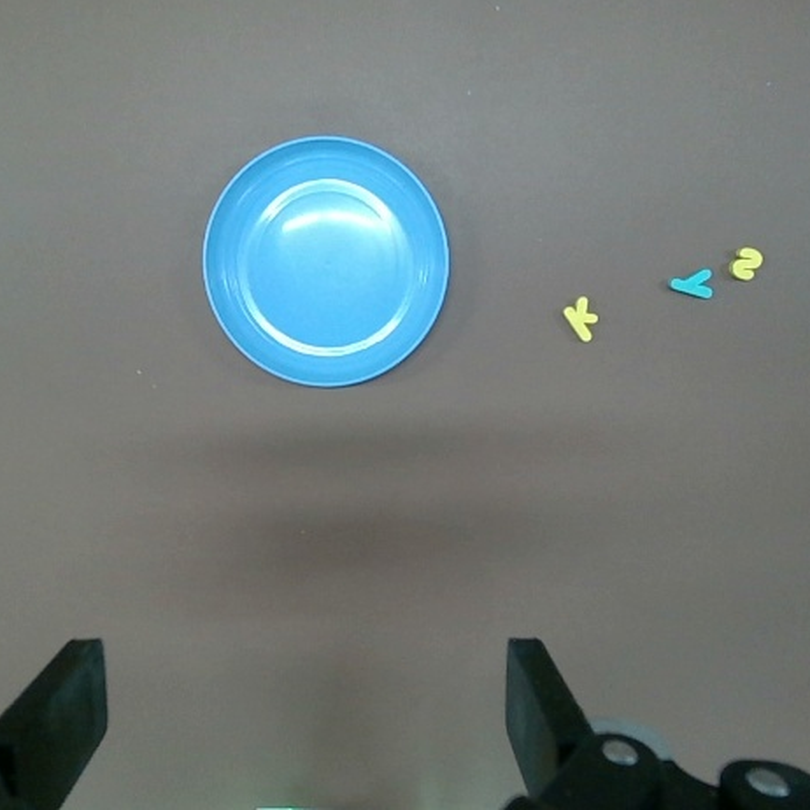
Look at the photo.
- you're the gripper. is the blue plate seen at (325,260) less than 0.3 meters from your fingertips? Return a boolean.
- false
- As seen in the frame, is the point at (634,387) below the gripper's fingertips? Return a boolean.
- false
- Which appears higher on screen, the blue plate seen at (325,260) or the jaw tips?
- the blue plate seen at (325,260)
